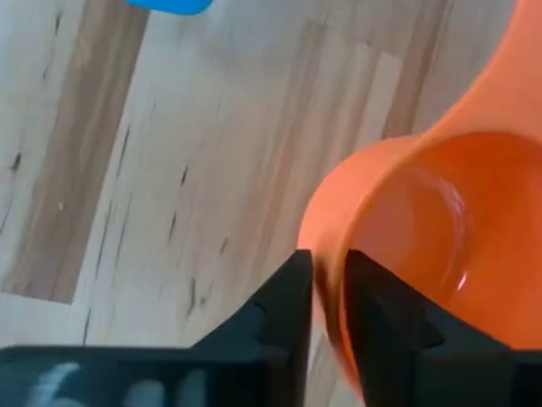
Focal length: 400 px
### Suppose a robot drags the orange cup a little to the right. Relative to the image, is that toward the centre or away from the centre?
away from the centre

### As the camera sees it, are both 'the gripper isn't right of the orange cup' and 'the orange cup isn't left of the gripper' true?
yes

